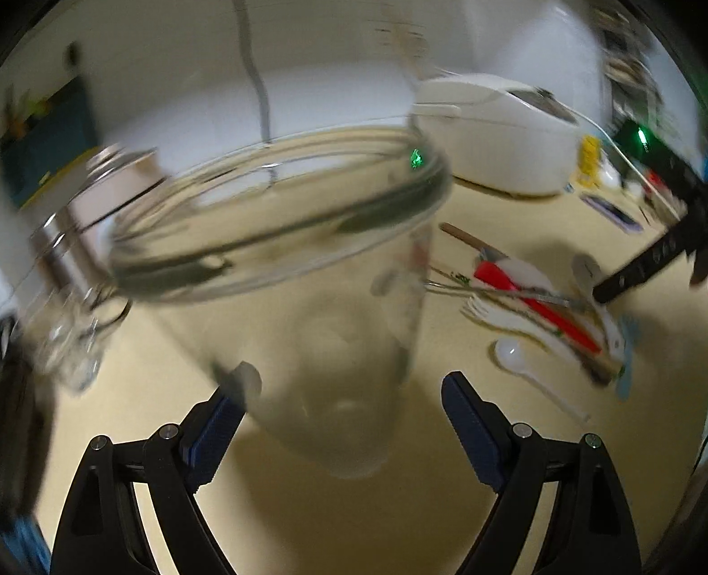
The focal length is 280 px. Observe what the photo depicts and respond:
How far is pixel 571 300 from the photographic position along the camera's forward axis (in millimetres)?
180

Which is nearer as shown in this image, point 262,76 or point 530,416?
point 530,416

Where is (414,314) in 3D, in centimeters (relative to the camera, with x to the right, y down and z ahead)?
(5.0, 2.2, 22.4)

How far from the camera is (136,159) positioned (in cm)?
25.3

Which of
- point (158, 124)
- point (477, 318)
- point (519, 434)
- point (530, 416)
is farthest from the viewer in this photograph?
point (158, 124)

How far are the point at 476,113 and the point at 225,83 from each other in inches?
16.61

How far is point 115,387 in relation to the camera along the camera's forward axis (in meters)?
0.187

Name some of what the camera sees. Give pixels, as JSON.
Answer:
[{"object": "clear drinking glass", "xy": [280, 246]}]

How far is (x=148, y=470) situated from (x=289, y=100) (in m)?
0.547

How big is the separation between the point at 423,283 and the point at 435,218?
148 mm

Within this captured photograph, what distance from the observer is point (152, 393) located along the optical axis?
183mm

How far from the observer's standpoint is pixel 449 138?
426 mm

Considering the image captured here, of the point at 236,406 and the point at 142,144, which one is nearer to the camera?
the point at 236,406

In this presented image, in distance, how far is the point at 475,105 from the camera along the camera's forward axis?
13.17 inches

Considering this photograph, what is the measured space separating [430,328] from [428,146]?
43.4 cm

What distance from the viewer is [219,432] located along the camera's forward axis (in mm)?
76

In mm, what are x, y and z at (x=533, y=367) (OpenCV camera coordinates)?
(128, 55, 161)

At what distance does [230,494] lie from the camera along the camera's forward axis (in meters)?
0.119
